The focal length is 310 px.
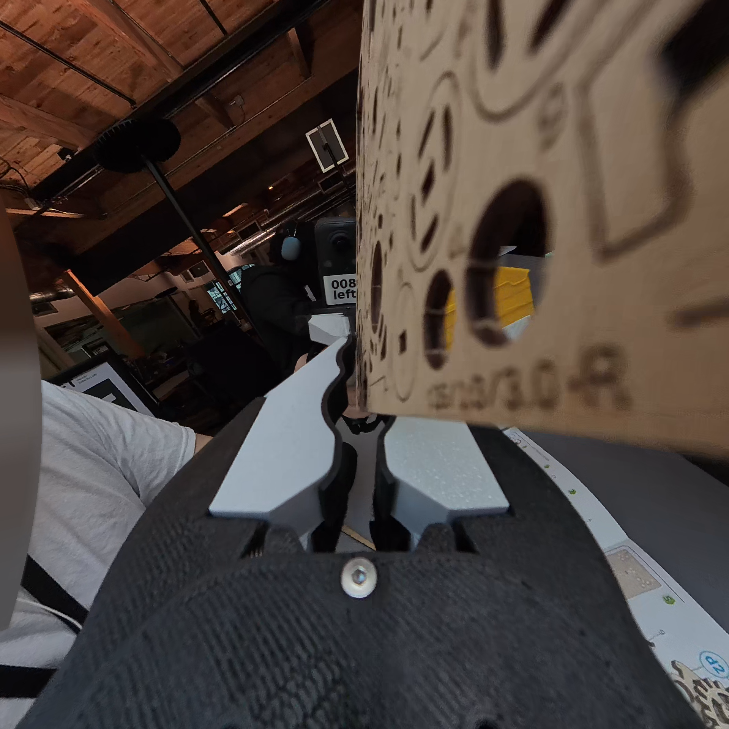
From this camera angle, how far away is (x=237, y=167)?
4.637 meters

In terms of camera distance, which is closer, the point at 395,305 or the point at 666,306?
the point at 666,306

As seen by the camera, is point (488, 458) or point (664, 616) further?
point (664, 616)

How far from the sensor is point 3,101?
2.627 m

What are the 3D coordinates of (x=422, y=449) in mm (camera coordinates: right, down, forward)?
(15, 22, 78)

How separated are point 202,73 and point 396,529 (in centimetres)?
434.2

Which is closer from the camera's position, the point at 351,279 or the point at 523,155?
the point at 523,155

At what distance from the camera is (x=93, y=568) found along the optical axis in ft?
0.920

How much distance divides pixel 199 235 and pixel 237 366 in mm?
785

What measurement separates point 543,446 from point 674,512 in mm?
107

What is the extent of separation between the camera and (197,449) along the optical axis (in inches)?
15.94

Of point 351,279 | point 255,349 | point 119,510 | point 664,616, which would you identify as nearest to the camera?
point 664,616

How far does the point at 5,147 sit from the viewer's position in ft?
10.091

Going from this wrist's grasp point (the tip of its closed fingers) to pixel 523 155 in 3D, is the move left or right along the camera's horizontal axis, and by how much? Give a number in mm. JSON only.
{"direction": "right", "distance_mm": 19}

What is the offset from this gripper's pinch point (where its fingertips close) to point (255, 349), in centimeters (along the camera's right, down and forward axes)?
(-56.5, -6.5, 143.4)

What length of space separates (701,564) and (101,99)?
5067 mm

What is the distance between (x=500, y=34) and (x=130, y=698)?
92 mm

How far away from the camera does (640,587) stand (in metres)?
0.190

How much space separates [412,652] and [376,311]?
79 millimetres

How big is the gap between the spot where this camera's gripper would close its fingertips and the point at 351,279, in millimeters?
159

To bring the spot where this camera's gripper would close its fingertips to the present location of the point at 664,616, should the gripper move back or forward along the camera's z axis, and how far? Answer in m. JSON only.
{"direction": "forward", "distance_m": 0.022}

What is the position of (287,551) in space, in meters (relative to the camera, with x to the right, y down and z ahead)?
(-0.014, 0.035, 0.056)

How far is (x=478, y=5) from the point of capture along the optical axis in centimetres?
3.9

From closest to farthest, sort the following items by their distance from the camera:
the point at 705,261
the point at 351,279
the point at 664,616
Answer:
1. the point at 705,261
2. the point at 664,616
3. the point at 351,279

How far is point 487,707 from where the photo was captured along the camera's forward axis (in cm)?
3.8

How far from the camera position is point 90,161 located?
3.306 meters

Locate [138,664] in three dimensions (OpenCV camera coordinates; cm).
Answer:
(-3.1, 4.1, 4.1)
